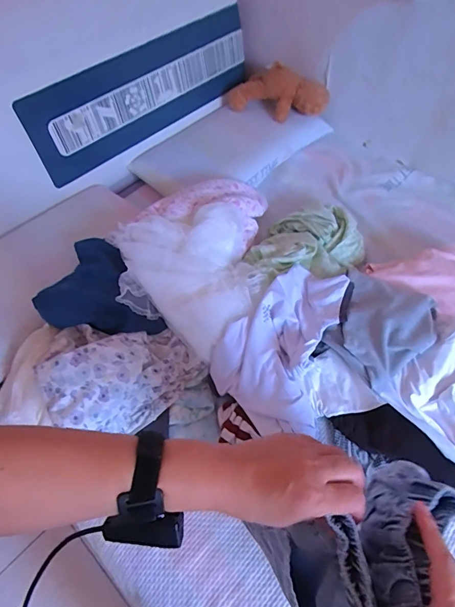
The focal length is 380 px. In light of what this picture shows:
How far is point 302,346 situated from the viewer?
3.008ft

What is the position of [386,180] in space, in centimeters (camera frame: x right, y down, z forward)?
(60.0, -46.3, 145.0)

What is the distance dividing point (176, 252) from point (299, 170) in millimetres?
752

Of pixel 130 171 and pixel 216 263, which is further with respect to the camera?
pixel 130 171

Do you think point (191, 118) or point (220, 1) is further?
point (191, 118)

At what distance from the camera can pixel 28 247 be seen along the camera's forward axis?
134.3 centimetres

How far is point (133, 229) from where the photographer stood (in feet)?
3.537

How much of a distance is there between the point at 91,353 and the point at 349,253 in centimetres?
80.3

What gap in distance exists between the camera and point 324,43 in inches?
56.77

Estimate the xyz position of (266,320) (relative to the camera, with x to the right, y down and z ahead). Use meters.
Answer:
(0.099, 0.042, 0.974)

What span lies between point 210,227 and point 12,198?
76.1 centimetres

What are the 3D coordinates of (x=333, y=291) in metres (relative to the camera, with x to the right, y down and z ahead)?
(0.273, -0.031, 0.994)

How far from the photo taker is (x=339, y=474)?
33.6 centimetres

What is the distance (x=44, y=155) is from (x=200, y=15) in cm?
74.0

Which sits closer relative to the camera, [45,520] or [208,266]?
[45,520]

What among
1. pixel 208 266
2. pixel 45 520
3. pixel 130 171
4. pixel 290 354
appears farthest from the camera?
pixel 130 171

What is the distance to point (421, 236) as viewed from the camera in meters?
1.299

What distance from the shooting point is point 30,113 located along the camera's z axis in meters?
1.165

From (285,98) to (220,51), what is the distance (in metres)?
0.314

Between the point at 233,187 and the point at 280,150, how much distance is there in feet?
1.205

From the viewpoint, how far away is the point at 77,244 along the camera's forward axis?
1083 mm

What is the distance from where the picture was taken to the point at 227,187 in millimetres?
1241

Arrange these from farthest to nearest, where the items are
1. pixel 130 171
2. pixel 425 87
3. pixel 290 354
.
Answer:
pixel 130 171 > pixel 425 87 > pixel 290 354
